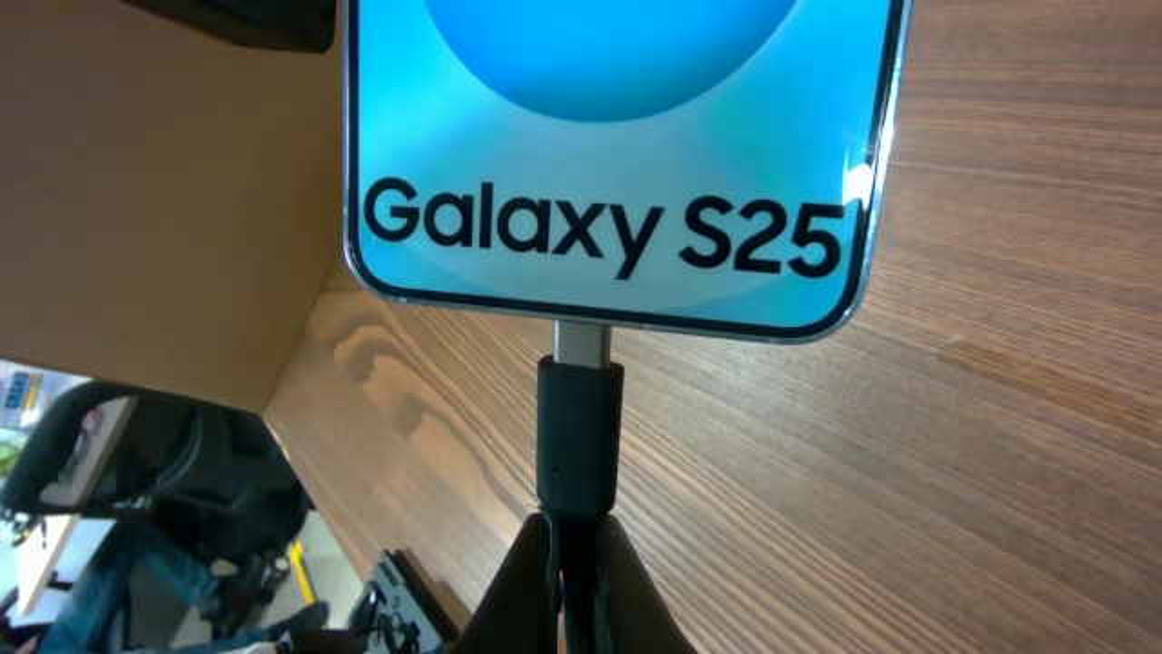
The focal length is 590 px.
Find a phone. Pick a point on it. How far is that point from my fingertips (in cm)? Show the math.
Where the fingertips would meet: at (573, 541), depth: about 9.5 cm
Phone: at (620, 151), depth: about 6.9 cm
Forward = object depth - fingertip depth = 6.9 - 9.5 = -2.6 cm
Right of the fingertips: about 0.5 cm
Down from the fingertips: about -5.5 cm
Straight-line distance = sqrt(forward^2 + right^2 + down^2) = sqrt((-2.6)^2 + 0.5^2 + (-5.5)^2) = 6.1 cm
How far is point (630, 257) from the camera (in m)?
0.071
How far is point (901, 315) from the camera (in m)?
0.346
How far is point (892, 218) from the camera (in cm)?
36.7
